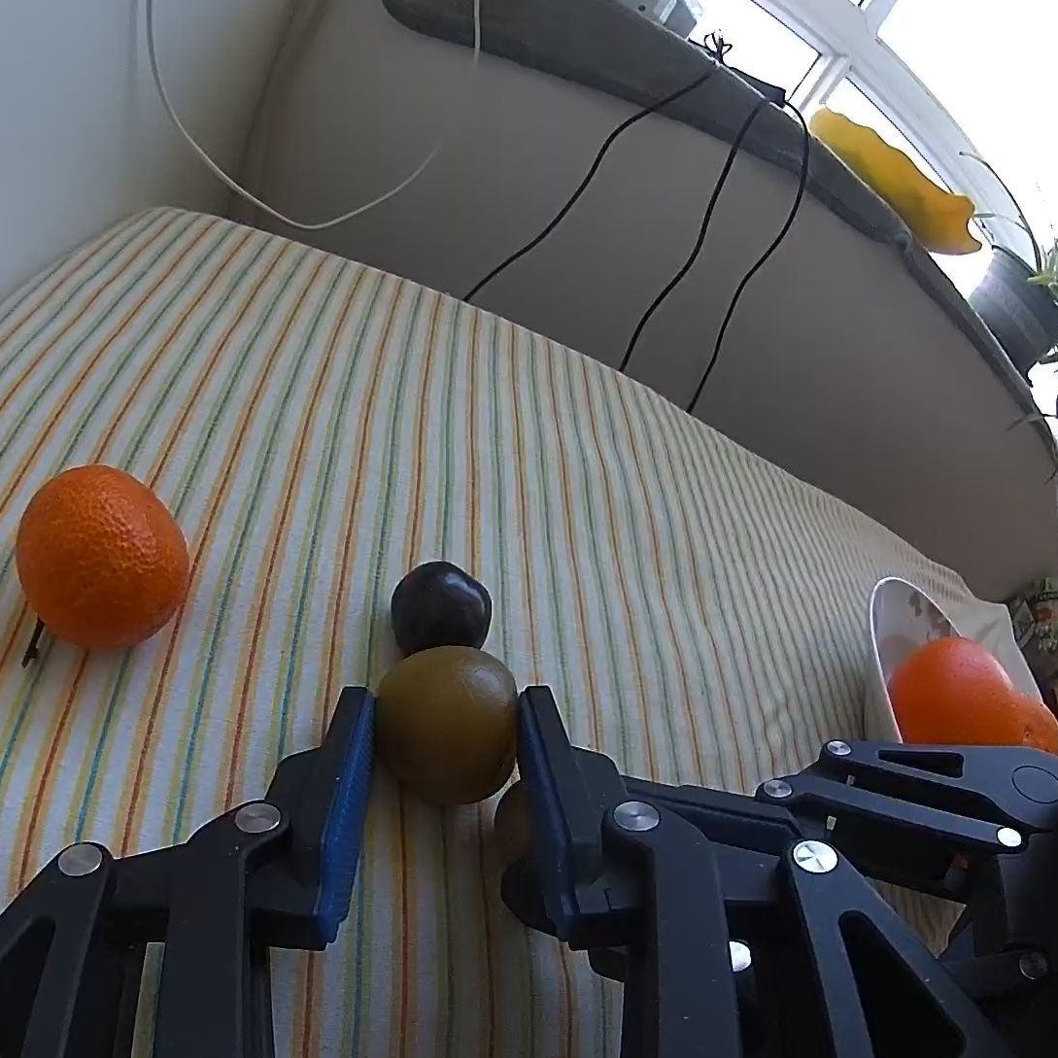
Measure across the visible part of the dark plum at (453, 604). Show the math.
Actual size ≈ 2.4 cm
Opposite edges: (389, 613), (491, 600)
Apparent size = √((491 − 389)² + (613 − 600)²) = 103 px
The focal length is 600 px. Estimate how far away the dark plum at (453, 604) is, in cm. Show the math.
Depth = focal length × actual size ÷ apparent size = 600 × 2.4 ÷ 103 = 14.0 cm
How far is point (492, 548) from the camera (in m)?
0.18
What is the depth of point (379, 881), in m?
0.11
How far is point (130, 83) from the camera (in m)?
0.15
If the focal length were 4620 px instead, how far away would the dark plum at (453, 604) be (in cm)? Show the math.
Depth = focal length × actual size ÷ apparent size = 4620 × 2.4 ÷ 103 = 107.7 cm
